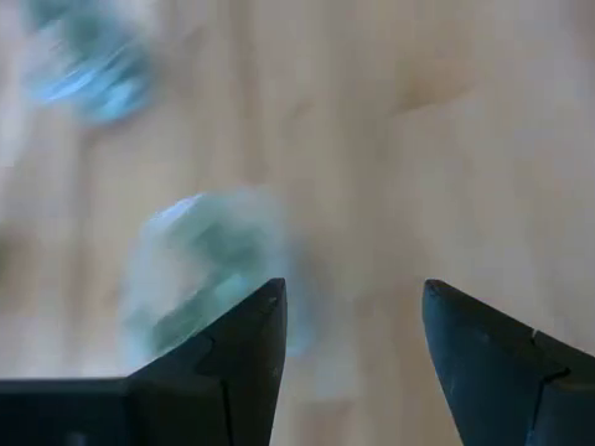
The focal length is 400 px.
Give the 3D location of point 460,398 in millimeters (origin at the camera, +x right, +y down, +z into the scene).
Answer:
(34, 37, 82)

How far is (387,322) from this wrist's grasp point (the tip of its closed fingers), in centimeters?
9.4

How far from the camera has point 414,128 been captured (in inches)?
8.49

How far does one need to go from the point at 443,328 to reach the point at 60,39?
1.106ft

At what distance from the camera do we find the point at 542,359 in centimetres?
6.1

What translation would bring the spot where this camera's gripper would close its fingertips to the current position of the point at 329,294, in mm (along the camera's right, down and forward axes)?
(1, 18, 103)

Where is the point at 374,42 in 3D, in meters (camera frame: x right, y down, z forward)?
(0.048, -0.110, 0.244)

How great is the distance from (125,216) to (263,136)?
0.125 m

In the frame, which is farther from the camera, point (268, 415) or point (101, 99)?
point (101, 99)

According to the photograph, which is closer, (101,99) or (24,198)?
(101,99)

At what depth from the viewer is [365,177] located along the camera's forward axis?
22.1cm

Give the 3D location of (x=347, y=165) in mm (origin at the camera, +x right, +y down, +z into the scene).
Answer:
(29, -33, 229)

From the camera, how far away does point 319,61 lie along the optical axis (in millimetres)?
260

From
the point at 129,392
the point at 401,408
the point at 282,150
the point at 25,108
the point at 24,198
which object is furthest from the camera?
the point at 25,108

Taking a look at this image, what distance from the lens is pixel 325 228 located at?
0.736 feet

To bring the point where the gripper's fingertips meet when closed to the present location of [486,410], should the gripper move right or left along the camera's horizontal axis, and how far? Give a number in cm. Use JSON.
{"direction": "right", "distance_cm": 1.9}

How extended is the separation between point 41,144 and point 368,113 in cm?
32.4

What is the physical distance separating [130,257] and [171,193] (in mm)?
54

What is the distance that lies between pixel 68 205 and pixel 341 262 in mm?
252

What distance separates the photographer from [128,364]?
26.4 centimetres

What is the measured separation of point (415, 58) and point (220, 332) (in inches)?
8.17

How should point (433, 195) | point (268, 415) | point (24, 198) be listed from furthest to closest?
1. point (24, 198)
2. point (433, 195)
3. point (268, 415)

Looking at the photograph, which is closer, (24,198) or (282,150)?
(282,150)

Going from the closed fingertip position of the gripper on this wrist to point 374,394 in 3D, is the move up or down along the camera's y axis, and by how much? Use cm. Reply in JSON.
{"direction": "down", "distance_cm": 6.1}

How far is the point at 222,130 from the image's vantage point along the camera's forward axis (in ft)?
0.930

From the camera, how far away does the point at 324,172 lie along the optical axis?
23.5cm

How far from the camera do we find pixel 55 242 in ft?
1.109
